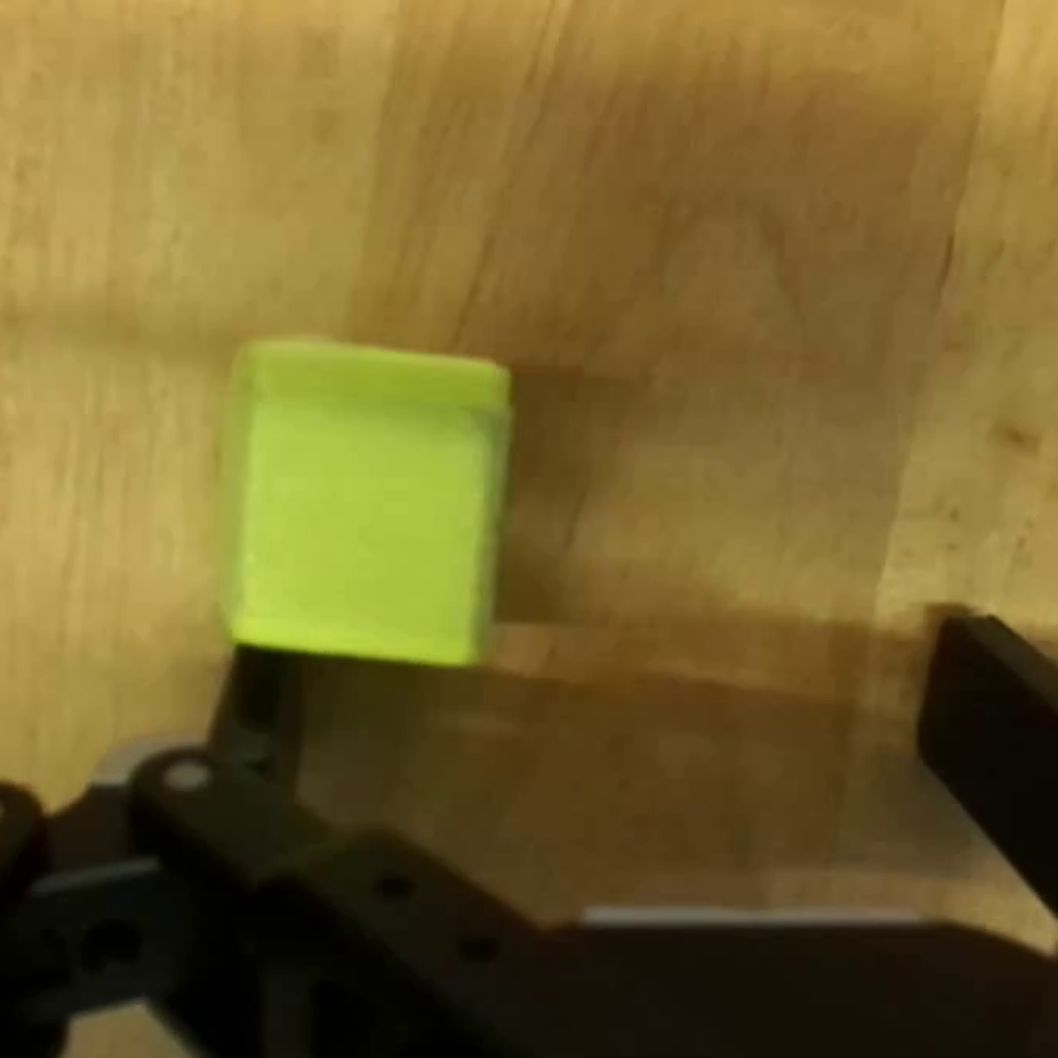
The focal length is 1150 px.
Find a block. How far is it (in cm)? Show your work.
Position in the image: (369, 507)
Edges: (346, 656), (376, 348)
Size in the image = sqrt((376 - 346)**2 + (656 - 348)**2) = 309 px
Real size ~ 3.4 cm
Distance = focal length * real size / size in the image = 1150 * 3.4 / 309 = 12.7 cm
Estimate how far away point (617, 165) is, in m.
0.147
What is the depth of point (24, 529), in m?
0.152
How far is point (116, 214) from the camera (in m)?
0.148
